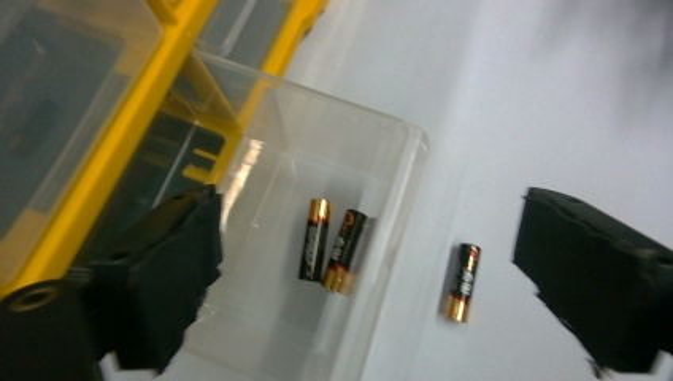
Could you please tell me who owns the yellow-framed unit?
Sorry, the photo can't show that.
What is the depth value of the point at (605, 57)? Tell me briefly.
The z-distance from the camera to the point at (605, 57) is 10.8 inches.
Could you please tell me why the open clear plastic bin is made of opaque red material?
Actually, the open bin is see-through and colourless rather than opaque red.
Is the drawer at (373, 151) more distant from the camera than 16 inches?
No
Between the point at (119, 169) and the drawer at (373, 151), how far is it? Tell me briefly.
The distance from the drawer at (373, 151) to the point at (119, 169) is 4.8 inches.
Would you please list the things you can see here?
I can see batteries, an open clear plastic drawer, a yellow-framed storage unit, dark gripper fingers and a pale surface.
